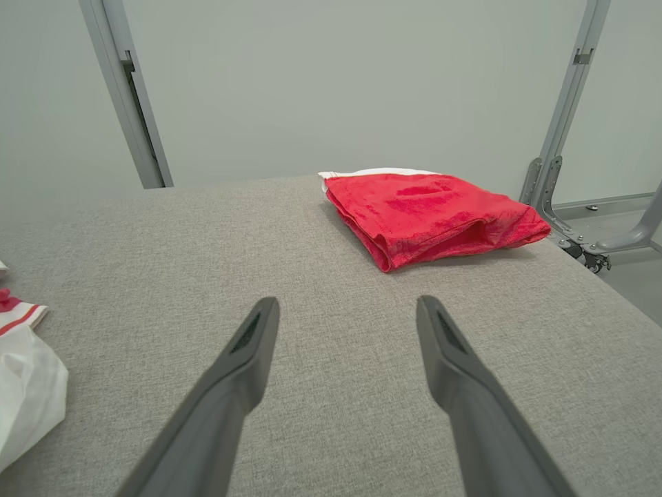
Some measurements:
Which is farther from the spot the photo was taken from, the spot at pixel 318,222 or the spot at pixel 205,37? The spot at pixel 205,37
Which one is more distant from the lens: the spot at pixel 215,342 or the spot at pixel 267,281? The spot at pixel 267,281
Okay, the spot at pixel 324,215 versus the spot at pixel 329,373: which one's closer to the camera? The spot at pixel 329,373
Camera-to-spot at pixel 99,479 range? Roughly 15.2cm
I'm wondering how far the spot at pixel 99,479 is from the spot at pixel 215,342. Roughly 8.9cm
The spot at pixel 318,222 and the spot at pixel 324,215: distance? Roughly 1.8cm
